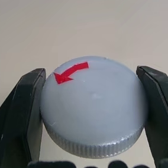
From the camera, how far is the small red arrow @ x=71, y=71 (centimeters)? about 11.6 cm
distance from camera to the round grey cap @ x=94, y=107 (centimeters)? about 10.1 cm
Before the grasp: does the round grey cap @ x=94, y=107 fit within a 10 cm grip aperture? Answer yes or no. yes
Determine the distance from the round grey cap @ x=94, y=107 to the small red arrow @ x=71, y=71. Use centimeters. about 2.3 cm
